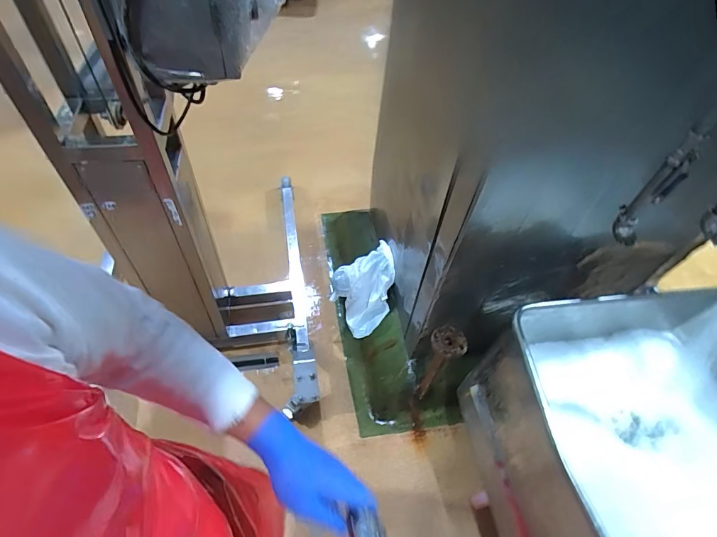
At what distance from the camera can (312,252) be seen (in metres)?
1.816

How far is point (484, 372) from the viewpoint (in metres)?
1.071

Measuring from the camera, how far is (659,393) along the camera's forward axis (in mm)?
1023

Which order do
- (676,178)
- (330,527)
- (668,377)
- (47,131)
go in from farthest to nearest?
(668,377), (47,131), (676,178), (330,527)

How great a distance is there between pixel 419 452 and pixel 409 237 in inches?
29.05

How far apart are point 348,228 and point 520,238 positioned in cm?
105.4

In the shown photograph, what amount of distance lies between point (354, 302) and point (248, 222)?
700mm

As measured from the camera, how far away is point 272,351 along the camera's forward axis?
155.0 cm

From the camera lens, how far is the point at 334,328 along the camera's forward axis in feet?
5.321

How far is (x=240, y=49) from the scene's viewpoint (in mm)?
669

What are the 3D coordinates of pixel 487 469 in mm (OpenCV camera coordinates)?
(427, 667, 1317)

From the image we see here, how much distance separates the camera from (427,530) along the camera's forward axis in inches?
49.00

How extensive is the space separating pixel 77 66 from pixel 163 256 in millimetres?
457

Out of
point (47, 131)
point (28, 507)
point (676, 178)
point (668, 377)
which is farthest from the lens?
point (668, 377)

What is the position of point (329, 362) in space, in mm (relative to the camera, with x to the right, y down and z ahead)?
(-111, 362, 1538)

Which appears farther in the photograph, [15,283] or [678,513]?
[678,513]

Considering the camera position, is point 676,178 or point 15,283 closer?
point 15,283

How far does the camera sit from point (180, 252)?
1.052 metres

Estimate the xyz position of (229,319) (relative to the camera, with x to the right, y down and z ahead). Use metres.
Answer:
(-0.529, 0.211, 1.645)

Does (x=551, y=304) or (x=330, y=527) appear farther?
(x=551, y=304)

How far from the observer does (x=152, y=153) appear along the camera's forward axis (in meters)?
0.832

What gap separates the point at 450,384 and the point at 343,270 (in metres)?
0.558

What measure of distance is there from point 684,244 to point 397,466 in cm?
106.5
